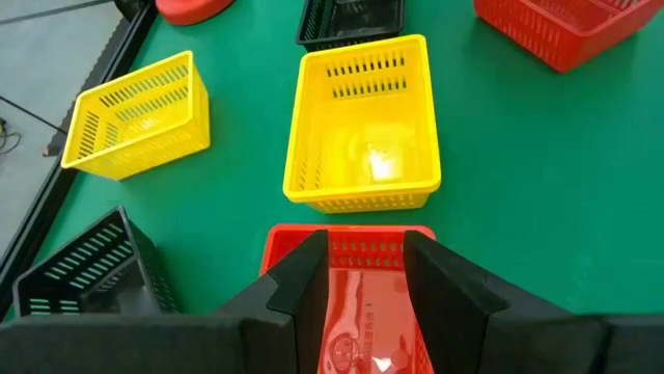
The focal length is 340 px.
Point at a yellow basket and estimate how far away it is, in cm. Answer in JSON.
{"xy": [363, 160], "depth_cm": 32.7}
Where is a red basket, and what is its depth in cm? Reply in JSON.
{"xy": [371, 337], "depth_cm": 25.3}
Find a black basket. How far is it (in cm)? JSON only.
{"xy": [100, 276], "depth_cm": 33.7}
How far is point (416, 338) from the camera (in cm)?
24.4
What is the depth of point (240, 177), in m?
0.363
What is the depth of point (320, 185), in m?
0.311
